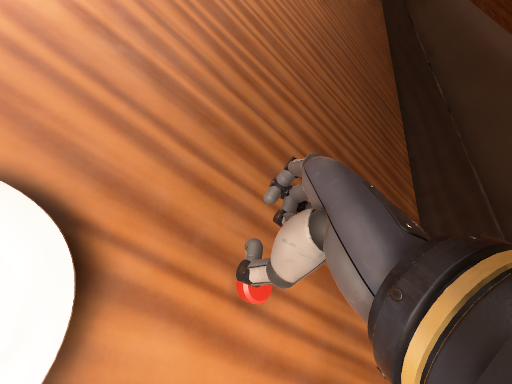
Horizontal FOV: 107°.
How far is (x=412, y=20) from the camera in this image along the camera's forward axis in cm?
156.6

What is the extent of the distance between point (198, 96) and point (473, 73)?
1274mm

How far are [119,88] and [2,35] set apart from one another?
9.8 centimetres

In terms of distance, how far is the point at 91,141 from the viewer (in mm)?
200

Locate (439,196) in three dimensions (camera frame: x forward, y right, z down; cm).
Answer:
(64.4, 62.1, 1.5)

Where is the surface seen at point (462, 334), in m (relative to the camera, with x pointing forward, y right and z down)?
(0.041, 0.045, 0.031)

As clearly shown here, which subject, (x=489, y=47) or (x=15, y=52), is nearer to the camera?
(x=15, y=52)

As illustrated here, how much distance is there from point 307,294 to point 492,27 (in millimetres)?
1551

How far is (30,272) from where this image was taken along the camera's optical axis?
139 mm

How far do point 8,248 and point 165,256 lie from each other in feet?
0.358

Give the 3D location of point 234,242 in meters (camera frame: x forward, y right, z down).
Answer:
(0.253, -0.029, 0.067)

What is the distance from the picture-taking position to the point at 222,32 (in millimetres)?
384

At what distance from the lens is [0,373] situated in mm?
119

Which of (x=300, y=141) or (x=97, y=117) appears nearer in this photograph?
(x=97, y=117)

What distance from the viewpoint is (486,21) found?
0.962 meters

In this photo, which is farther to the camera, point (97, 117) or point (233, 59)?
point (233, 59)

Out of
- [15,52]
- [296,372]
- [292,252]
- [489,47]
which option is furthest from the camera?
[489,47]

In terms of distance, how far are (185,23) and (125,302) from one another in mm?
428

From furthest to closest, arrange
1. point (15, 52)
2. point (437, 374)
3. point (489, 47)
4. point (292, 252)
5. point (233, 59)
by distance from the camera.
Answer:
point (489, 47)
point (233, 59)
point (15, 52)
point (292, 252)
point (437, 374)

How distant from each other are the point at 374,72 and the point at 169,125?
3.758 feet

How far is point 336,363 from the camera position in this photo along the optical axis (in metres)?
0.280

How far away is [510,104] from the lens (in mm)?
679

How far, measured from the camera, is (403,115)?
3.217 ft
